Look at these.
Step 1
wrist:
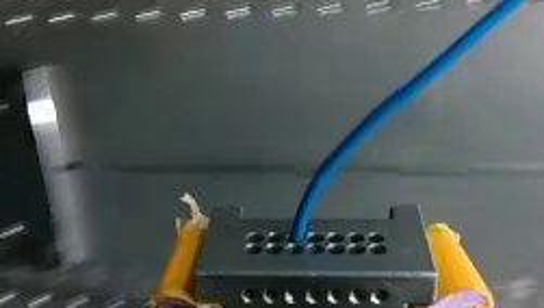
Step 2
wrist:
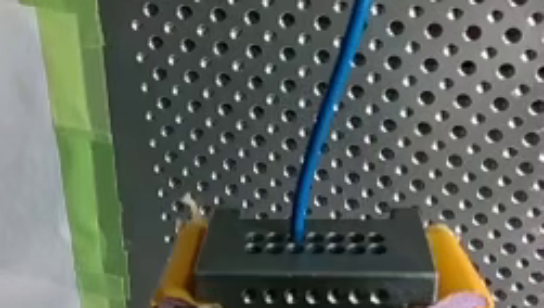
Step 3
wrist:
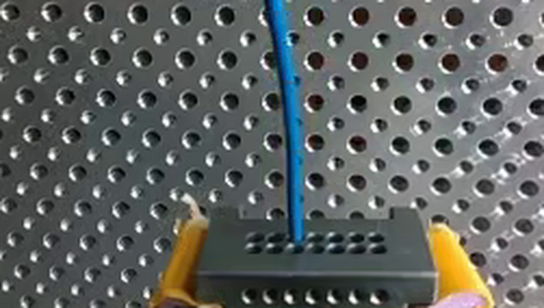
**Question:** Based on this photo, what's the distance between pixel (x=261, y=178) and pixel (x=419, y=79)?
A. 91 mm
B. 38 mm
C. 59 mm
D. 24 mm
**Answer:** A

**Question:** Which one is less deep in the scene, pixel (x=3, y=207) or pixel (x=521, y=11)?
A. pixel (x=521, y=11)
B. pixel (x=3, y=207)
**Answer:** A

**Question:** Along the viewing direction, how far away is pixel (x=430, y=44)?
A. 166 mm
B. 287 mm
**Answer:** B

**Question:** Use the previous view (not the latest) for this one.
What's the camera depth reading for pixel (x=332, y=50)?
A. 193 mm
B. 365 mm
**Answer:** B

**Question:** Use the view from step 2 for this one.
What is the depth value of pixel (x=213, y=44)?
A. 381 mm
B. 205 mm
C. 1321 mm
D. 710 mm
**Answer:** A

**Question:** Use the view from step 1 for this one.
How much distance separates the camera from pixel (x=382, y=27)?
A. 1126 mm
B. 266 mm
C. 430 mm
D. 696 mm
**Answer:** B

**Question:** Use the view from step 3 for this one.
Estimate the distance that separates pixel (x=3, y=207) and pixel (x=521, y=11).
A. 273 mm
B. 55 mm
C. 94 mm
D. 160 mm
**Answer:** A

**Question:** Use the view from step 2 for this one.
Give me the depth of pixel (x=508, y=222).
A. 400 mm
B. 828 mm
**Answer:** A

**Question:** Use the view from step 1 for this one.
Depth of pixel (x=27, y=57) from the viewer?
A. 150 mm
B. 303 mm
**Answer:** B

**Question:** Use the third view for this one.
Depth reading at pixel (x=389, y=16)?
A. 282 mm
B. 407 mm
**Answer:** A

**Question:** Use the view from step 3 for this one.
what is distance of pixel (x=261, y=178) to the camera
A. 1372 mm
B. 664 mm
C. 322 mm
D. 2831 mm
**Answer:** C

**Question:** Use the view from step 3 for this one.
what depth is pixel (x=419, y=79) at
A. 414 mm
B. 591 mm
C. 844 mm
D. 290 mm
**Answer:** D

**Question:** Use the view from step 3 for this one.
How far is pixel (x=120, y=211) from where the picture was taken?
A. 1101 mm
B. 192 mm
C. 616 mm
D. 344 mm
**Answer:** D

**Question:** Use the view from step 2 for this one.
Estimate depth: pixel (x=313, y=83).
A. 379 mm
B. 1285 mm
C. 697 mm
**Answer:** A

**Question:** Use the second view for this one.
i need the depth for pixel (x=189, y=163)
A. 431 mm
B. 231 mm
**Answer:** A

